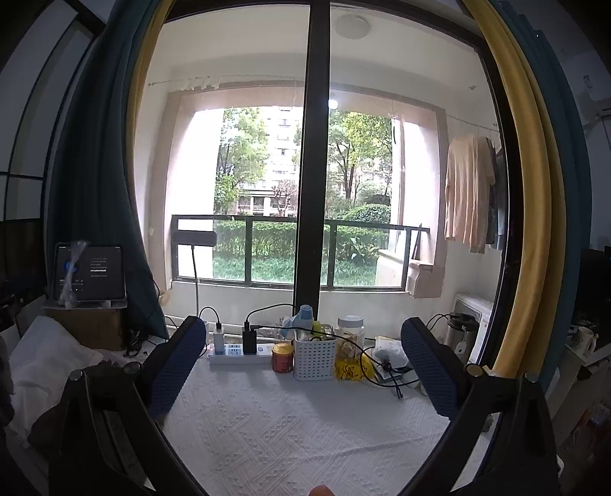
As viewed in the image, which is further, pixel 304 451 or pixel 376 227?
pixel 376 227

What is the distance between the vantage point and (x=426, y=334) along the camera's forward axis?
0.099 metres

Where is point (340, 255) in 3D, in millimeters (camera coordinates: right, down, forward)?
(331, 25, 2097)

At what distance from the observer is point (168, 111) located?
1.539 metres

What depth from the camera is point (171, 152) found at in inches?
67.20

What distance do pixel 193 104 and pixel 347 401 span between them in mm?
2203

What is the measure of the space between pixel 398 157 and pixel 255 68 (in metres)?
1.458

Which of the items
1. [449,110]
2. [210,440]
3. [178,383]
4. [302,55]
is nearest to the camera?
[178,383]

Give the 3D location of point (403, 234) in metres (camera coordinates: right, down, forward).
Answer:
(0.944, -0.173, 2.089)

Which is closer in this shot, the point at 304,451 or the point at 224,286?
the point at 304,451

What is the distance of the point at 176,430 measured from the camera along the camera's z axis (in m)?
0.288

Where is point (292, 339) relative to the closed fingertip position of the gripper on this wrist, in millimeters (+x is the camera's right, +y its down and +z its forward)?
(-29, 182, 433)

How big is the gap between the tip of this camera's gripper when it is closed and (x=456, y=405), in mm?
92

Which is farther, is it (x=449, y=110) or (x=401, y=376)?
(x=449, y=110)

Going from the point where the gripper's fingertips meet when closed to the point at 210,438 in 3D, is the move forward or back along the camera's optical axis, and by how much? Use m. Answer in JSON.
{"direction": "forward", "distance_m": 0.164}

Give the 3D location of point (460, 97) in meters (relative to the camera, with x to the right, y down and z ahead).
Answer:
(1.551, -1.533, 1.549)

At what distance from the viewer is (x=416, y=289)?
1960mm

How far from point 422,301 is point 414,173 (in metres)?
1.198

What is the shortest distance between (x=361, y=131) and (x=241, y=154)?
106.7 centimetres

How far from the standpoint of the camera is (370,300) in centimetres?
207.0

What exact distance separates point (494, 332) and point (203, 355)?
1078 millimetres

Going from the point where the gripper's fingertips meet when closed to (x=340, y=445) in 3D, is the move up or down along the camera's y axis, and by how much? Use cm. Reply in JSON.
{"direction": "down", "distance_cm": 29.7}

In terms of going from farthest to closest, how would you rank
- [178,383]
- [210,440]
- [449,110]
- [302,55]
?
1. [449,110]
2. [302,55]
3. [210,440]
4. [178,383]

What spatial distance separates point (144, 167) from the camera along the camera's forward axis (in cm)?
154.5

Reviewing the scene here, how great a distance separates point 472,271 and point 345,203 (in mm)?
1436

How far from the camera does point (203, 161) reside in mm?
1813

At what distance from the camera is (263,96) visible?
60.91 inches
